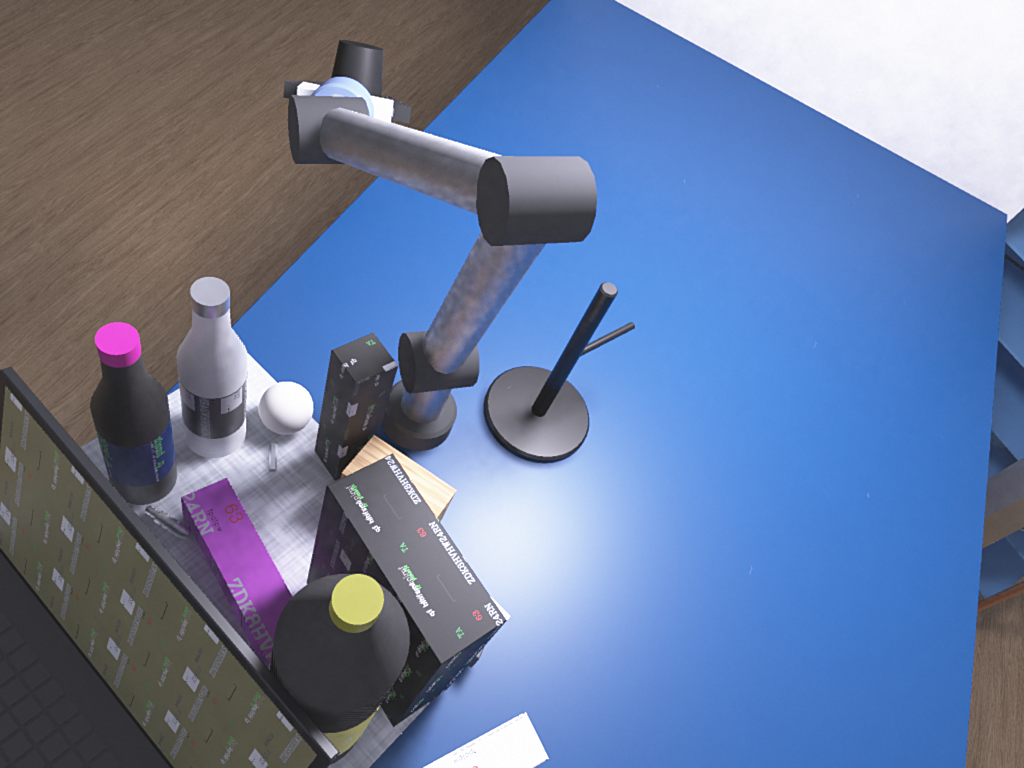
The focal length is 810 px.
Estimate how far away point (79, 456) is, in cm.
56.0
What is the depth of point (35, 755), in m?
0.634
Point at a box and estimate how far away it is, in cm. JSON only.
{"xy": [415, 569], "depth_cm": 59.4}
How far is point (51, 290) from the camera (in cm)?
183.8
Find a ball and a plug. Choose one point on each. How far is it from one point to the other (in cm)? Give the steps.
Ball: at (285, 408), depth ≈ 81.8 cm
Plug: at (168, 522), depth ≈ 76.2 cm
Gap across the image ≈ 14.2 cm
Depth gap = 81.8 − 76.2 = 5.6 cm
Total distance = √(gap across the image² + depth gap²) = √(14.2² + 5.6²) = 15.3 cm
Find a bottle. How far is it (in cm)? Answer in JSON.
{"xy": [212, 374], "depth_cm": 70.6}
